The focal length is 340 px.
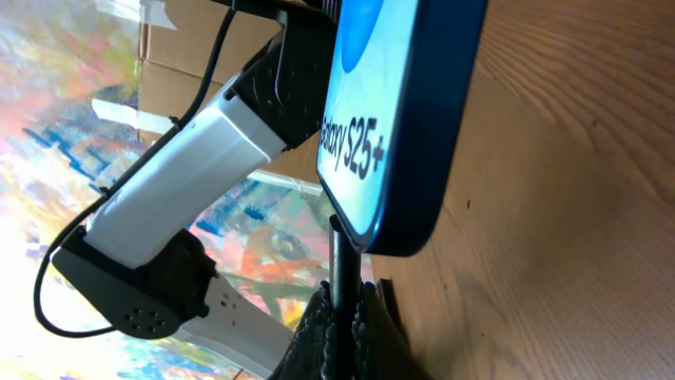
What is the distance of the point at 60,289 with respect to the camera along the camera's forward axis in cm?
104.7

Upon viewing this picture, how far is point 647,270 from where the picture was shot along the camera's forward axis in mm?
252

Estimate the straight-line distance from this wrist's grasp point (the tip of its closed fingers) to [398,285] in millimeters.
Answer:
551

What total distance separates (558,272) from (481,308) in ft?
0.366

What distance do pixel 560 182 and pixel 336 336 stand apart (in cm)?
35.6

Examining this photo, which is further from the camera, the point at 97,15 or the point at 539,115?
the point at 97,15

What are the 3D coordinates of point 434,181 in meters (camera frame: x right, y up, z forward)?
(0.015, 0.001, 0.052)

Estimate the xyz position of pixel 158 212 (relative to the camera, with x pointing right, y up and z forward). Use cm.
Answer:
(-13.7, -1.9, 26.5)

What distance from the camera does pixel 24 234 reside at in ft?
3.507

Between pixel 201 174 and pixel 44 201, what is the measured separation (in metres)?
1.071

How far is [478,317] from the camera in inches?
15.91

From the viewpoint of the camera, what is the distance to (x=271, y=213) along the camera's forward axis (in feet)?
3.405

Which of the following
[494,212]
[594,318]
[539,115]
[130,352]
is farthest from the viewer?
[130,352]

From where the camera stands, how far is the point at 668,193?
0.252 meters

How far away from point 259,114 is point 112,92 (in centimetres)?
84.1

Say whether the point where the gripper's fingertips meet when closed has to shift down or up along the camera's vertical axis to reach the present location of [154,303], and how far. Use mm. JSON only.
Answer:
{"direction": "down", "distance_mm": 65}

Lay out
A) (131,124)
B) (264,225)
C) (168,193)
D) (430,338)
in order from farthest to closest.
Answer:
(264,225) → (131,124) → (430,338) → (168,193)

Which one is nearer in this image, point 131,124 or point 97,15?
point 97,15

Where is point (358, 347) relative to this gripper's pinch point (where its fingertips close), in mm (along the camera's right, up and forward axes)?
(5, 4, -29)

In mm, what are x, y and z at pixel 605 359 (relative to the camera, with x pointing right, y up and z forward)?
(211, -133, 263)

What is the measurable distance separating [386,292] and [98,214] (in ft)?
1.612

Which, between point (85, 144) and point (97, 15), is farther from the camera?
point (85, 144)

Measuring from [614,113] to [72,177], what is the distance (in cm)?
120.7

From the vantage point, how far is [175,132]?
0.827 ft

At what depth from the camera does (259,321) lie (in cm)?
38.6

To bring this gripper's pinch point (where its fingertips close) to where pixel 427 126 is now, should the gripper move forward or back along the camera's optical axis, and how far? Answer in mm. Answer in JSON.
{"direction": "back", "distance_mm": 45}

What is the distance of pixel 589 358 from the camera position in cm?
27.4
